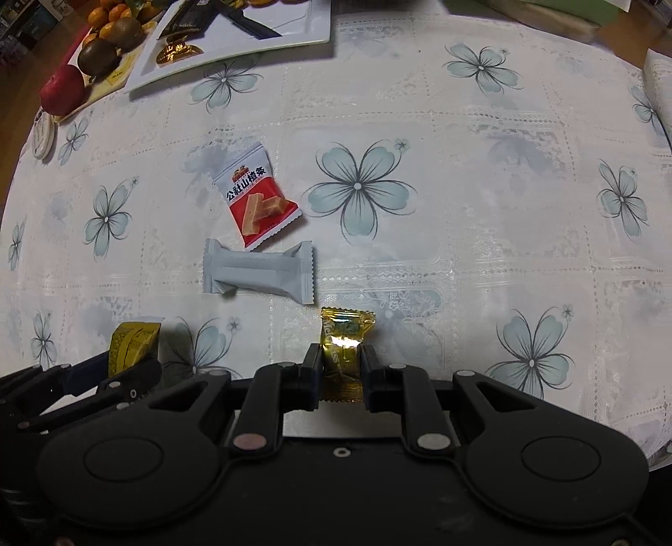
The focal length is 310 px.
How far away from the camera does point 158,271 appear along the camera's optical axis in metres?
0.226

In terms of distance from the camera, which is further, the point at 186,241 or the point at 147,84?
the point at 147,84

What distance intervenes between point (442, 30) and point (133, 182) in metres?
0.349

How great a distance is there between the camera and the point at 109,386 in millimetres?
124

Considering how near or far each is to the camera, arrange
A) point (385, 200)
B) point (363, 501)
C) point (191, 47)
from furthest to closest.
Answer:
point (191, 47)
point (385, 200)
point (363, 501)

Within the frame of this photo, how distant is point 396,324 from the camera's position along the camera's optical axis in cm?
20.4

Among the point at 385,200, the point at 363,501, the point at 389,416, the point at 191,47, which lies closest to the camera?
the point at 363,501

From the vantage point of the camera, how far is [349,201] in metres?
0.219

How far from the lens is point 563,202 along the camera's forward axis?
0.203 m

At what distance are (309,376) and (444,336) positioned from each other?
126 mm

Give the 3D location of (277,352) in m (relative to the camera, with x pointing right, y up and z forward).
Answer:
(-0.045, -0.052, 0.207)

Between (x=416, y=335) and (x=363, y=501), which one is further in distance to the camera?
(x=416, y=335)

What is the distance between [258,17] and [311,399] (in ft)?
1.272

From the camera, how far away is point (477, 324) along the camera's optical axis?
0.198 m

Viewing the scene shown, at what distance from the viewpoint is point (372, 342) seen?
203 millimetres

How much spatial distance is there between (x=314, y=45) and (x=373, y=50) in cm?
5.9

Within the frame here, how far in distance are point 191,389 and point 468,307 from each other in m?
0.177

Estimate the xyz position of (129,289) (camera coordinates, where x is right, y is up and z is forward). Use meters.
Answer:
(-0.187, -0.012, 0.227)

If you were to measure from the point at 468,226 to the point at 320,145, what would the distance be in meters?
0.128

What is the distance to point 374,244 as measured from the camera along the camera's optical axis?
0.213m

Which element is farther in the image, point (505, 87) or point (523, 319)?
point (505, 87)

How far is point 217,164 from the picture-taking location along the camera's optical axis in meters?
0.235

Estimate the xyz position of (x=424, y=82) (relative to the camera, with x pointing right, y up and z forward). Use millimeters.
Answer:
(70, 170, 230)
